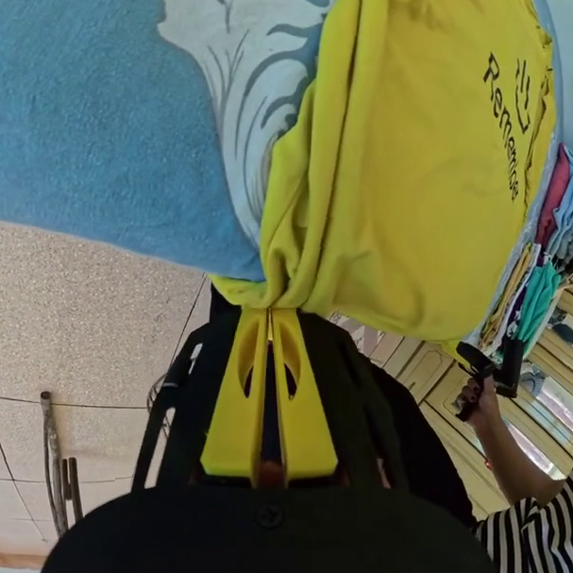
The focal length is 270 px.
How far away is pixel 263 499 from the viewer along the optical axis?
0.147 ft

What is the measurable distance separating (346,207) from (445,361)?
186.6 cm

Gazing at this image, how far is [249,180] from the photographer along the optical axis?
4.21 inches

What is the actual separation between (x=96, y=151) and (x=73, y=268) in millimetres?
634

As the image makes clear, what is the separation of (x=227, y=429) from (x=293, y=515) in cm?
3.1

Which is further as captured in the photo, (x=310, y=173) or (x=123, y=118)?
(x=310, y=173)

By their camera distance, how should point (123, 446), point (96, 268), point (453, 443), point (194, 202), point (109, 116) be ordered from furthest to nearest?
point (453, 443) → point (123, 446) → point (96, 268) → point (194, 202) → point (109, 116)

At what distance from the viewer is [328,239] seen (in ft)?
0.384

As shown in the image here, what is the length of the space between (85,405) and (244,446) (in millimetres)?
984

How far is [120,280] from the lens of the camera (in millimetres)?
605

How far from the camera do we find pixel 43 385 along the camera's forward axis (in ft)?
1.846

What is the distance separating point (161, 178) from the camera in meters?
0.088

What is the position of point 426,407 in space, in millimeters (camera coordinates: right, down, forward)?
(950, 779, 1517)

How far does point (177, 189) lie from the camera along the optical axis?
0.094 meters

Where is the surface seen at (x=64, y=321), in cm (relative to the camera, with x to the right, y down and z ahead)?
(-58.8, 7.8, 54.6)

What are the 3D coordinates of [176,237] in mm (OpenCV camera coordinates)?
(-48, -23, 111)

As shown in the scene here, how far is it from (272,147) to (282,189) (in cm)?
1.9

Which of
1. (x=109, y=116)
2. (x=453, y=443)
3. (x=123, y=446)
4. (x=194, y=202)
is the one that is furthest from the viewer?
(x=453, y=443)

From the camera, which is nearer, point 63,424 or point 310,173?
point 310,173

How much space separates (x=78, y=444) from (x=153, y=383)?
46.7 cm

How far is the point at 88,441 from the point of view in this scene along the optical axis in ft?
2.455

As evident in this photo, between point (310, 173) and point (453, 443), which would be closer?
point (310, 173)

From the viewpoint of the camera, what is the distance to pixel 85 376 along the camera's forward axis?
644mm
